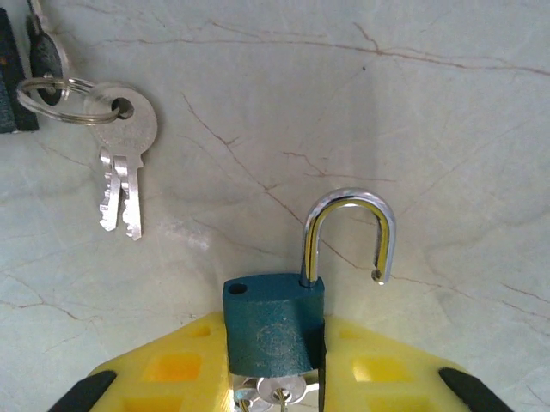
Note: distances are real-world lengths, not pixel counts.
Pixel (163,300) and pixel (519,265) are 4 inches apart.
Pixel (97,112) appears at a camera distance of 3 inches.
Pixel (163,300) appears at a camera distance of 4 inches.
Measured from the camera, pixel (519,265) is 3 inches away.
